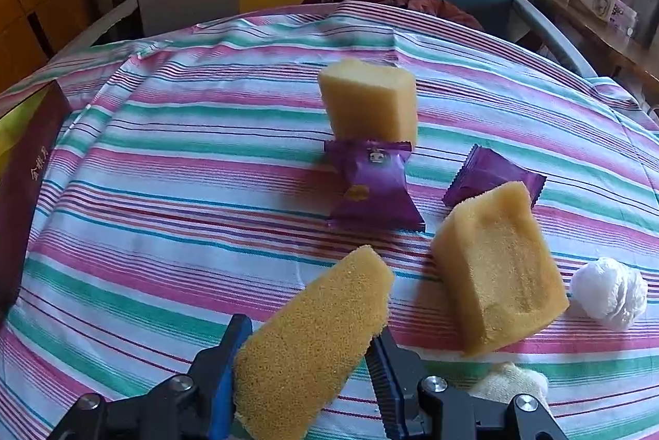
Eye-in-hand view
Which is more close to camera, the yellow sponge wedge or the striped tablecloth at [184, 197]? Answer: The yellow sponge wedge sits closer.
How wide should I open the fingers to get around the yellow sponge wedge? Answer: 3.1 centimetres wide.
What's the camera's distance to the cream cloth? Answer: The cream cloth sits about 10.3 centimetres away.
